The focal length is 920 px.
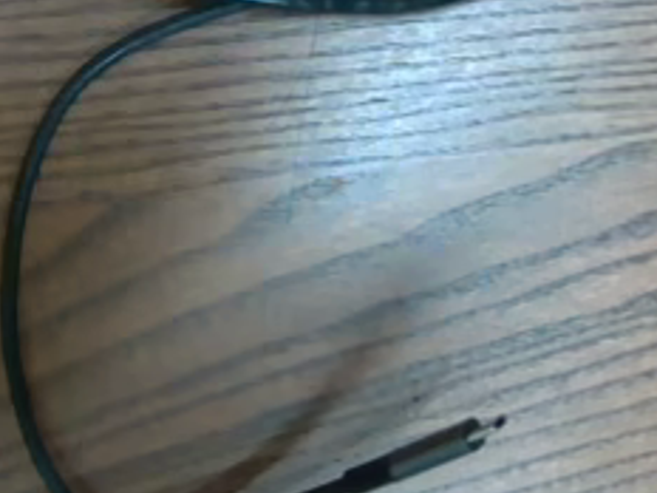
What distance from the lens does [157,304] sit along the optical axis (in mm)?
235

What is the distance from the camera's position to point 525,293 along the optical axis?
0.788 feet

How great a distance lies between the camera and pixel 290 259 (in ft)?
0.774

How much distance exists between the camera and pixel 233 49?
230 mm

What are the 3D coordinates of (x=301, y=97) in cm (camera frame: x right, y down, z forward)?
(-0.6, -3.6, 23.2)

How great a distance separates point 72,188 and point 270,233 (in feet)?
0.161

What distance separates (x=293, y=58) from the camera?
0.757 ft

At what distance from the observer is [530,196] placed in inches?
9.36

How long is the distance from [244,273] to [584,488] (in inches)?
4.34

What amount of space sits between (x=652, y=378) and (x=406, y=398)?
0.068 m

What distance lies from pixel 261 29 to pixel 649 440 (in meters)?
0.150

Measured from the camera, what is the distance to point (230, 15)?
0.229m

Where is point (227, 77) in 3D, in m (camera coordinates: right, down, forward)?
(-0.024, -0.041, 0.230)

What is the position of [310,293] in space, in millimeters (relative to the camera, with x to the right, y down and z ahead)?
(-4, 12, 237)

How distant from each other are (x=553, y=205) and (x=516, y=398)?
0.052m

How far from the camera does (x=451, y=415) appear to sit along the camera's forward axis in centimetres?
24.3

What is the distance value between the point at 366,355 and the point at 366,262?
0.081ft

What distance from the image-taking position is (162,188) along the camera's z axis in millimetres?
232
